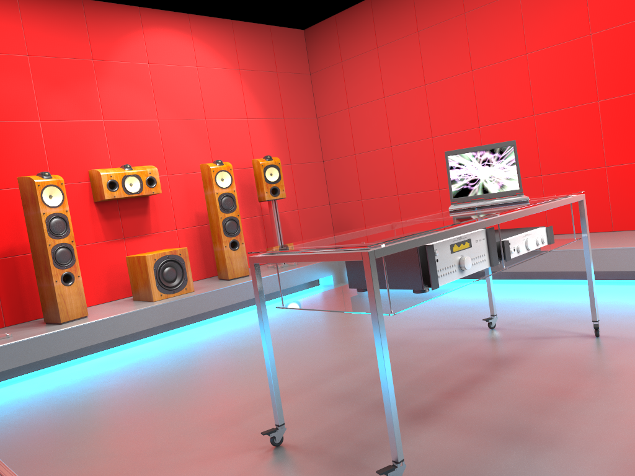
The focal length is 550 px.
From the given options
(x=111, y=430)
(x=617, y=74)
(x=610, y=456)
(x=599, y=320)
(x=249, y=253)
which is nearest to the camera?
(x=610, y=456)

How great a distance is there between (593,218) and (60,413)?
3.92m

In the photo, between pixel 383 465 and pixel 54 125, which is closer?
pixel 383 465

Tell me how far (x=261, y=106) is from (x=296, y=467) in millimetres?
4550

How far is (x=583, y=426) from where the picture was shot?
5.72 feet

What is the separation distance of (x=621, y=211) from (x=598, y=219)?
0.58 feet

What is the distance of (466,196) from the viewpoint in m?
2.69

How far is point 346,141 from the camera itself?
6.03m

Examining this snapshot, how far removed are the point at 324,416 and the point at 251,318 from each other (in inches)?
85.7

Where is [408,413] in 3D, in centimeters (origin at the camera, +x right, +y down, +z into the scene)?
(34, 65, 204)

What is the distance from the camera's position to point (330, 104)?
20.1ft

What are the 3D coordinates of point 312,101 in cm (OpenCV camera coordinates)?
(-5, -155, 627)

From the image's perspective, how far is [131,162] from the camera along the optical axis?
4740 mm

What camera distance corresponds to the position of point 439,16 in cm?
499

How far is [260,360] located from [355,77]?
3.70 m

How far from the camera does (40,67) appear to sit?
4.27 meters

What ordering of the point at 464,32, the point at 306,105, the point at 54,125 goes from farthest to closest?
the point at 306,105 > the point at 464,32 > the point at 54,125

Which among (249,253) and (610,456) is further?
(249,253)

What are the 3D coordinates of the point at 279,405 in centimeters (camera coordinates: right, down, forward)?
(-13, 59, 192)

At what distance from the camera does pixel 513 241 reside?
2.15 m

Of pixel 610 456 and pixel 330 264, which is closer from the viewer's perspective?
pixel 610 456

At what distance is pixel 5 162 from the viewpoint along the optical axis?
407 cm

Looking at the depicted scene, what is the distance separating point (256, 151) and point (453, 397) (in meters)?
4.03
